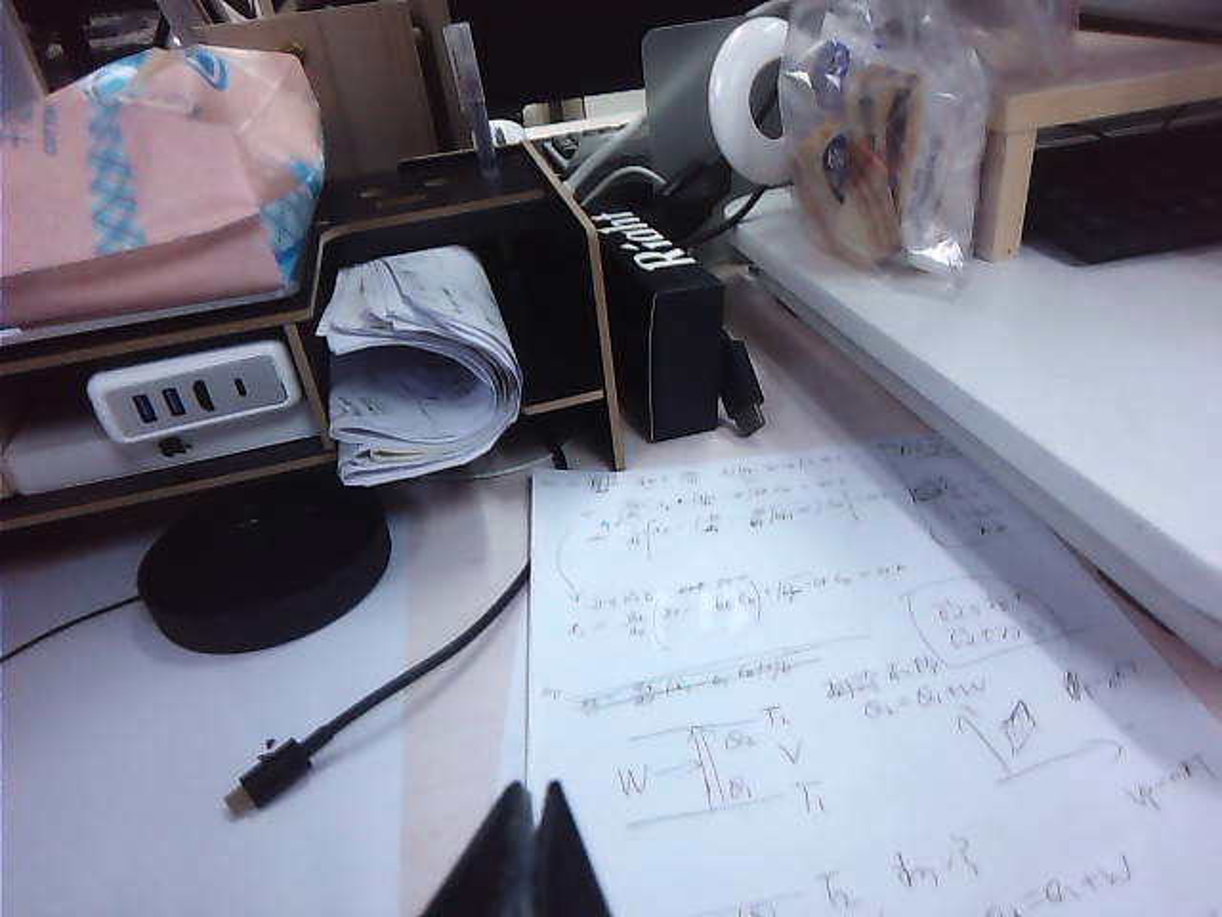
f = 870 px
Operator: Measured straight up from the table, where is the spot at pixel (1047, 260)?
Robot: 58 mm.
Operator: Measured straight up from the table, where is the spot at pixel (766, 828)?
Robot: 0 mm.
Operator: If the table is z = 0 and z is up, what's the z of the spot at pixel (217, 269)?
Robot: 130 mm.
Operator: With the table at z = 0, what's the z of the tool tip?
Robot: 144 mm.
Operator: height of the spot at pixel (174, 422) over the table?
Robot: 69 mm.
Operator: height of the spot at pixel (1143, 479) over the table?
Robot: 58 mm.
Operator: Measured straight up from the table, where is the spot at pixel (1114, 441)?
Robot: 58 mm.
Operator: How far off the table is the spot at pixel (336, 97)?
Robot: 155 mm.
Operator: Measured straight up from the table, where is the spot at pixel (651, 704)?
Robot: 0 mm.
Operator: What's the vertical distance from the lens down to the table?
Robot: 224 mm.
